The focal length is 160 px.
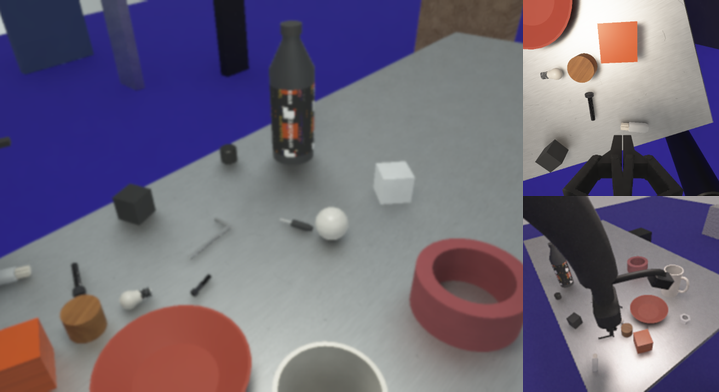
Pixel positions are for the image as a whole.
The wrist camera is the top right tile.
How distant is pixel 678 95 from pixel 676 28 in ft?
0.35

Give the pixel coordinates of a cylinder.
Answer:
(582, 68)

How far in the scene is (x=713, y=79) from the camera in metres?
0.97

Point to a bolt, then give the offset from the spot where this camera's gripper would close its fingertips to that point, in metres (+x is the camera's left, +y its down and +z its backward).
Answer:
(591, 104), offset (0.053, -0.032, -0.119)

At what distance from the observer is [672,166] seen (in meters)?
1.28

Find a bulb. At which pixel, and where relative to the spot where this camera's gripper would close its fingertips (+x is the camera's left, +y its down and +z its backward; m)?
(552, 74), offset (0.108, -0.080, -0.091)

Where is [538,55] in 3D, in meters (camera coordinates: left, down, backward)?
(0.132, -0.068, -0.252)

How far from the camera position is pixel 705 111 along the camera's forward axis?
281mm

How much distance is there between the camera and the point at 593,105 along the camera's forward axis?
0.935 feet

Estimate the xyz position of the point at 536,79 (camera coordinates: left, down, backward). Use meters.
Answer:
(0.145, -0.032, -0.269)

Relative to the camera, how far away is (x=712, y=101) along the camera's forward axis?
1.03 m

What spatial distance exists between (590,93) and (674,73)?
5.62 inches

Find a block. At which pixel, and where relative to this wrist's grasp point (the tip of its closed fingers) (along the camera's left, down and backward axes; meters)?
[552,156], offset (0.128, 0.065, -0.137)

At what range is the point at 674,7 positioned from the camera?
218 millimetres

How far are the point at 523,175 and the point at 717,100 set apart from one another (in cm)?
109.4

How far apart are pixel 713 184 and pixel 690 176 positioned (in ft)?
0.17

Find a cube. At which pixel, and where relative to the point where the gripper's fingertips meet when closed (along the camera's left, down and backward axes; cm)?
(618, 42), offset (0.5, -11.2, -4.1)

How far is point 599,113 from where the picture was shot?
0.29 metres

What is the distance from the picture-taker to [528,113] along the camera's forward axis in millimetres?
297

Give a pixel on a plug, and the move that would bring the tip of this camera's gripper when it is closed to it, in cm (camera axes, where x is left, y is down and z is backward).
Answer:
(634, 127), offset (-2.4, 1.0, -13.2)
